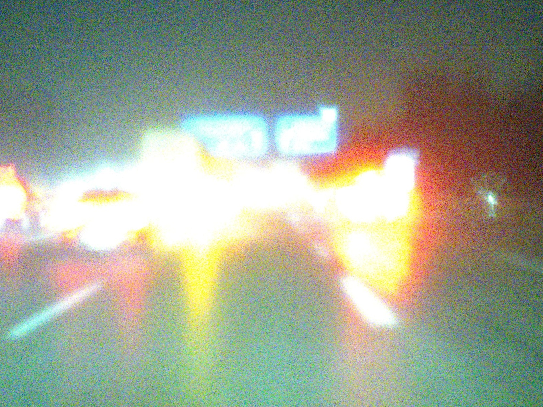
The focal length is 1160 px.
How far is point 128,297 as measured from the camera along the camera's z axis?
15186 mm

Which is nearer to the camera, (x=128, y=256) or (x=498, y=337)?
(x=498, y=337)

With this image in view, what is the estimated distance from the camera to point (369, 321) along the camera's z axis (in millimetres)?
12838

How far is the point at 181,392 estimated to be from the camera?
8630 millimetres

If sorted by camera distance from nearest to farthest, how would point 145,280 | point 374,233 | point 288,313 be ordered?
point 288,313 < point 145,280 < point 374,233

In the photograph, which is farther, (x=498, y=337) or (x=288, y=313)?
(x=288, y=313)

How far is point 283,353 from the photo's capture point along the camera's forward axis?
10461 mm

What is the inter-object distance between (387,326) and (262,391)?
4.39 meters

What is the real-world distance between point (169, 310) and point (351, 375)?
16.5 feet

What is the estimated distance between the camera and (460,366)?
32.2 feet

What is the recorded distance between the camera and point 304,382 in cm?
917

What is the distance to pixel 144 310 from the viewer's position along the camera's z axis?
44.5 ft

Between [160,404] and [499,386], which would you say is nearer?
[160,404]

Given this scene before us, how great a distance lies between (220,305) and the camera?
14.2m

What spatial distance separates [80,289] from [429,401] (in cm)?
913

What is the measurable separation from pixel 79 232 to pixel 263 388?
12998 mm

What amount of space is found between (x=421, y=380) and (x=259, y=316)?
429 centimetres

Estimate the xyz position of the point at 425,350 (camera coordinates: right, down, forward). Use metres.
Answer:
(1.39, 1.32, 10.50)

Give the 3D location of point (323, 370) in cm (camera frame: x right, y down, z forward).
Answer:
(43, 136, 956)

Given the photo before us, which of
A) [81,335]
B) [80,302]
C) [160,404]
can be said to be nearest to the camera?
[160,404]

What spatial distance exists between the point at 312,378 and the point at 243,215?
30.6m

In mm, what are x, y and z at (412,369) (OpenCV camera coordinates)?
(1169, 1365, 9608)

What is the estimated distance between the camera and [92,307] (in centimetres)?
1381
